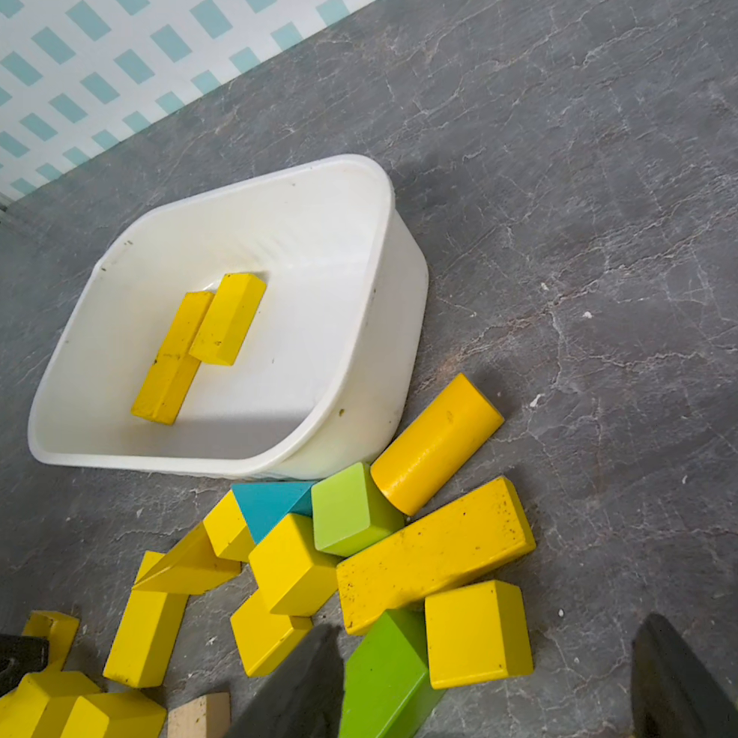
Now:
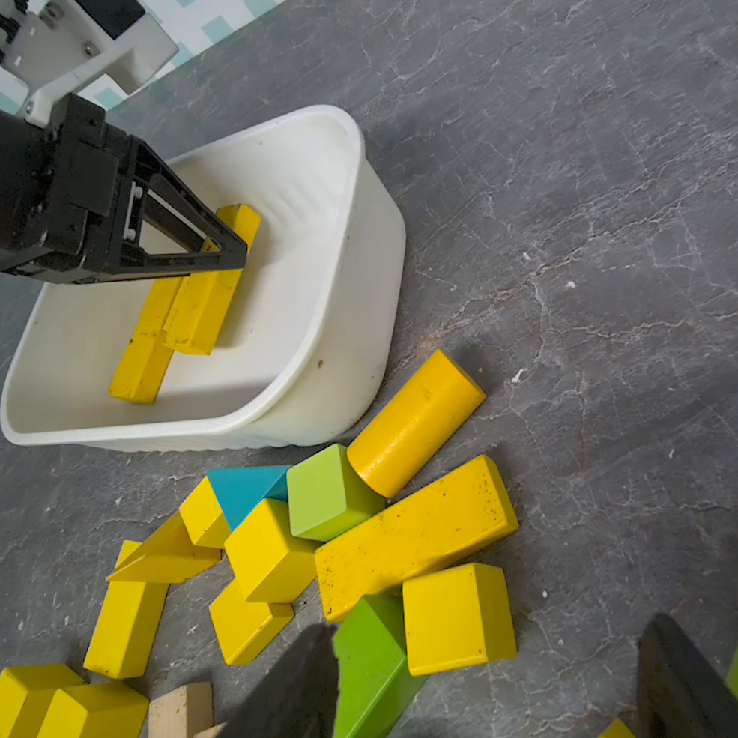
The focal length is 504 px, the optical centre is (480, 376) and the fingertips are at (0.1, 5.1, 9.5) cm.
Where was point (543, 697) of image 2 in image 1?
[559, 713]
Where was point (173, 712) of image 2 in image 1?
[192, 722]
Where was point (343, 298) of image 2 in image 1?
[367, 348]
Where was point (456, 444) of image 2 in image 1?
[475, 465]
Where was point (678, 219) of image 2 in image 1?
[690, 256]
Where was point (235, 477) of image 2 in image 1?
[260, 492]
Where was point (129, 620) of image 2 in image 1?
[150, 630]
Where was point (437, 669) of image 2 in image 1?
[458, 683]
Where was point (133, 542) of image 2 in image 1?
[155, 553]
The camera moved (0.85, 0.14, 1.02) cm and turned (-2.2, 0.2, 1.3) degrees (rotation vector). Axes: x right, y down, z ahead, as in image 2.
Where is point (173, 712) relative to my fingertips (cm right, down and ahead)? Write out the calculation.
In image 1: (192, 722)
Lens distortion: small
With the camera's turn undone = (192, 722) rotated by (2.2, -0.2, -1.3) degrees = (205, 701)
Shift in x = 205 - 173 = 32 px
Pixels from centre = 205 - 480 = -275 px
Depth = (focal length * move right - pixels from centre * move ahead) / shift = (504 * 0.85 - (-275) * 1.02) / 32 = (428.4 - (-280.5)) / 32 = 708.9 / 32 = 22.2 cm
Right of the camera ~ -13.6 cm
Down from the camera ~ 13.9 cm
Offset = (right, down, depth) - fingertips = (-13.6, 13.9, 22.2) - (0.1, 5.1, 9.5) = (-13.7, 8.8, 12.7) cm
Would the fingertips close on that exact spot? no
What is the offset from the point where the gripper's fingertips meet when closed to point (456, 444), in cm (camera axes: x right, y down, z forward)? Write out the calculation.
In image 1: (475, 465)
Lens distortion: small
With the camera's turn undone = (475, 465) rotated by (2.2, -0.2, -1.3) degrees = (475, 445)
Shift in x = 475 - 456 = 19 px
Pixels from centre = 475 - 480 = -5 px
Depth = (focal length * move right - pixels from centre * move ahead) / shift = (504 * 0.85 - (-5) * 1.02) / 19 = (428.4 - (-5.1)) / 19 = 433.5 / 19 = 22.8 cm
Right of the camera ~ -1.1 cm
Down from the camera ~ 2.9 cm
Offset = (right, down, depth) - fingertips = (-1.1, 2.9, 22.8) - (0.1, 5.1, 9.5) = (-1.2, -2.2, 13.3) cm
Would the fingertips close on that exact spot? no
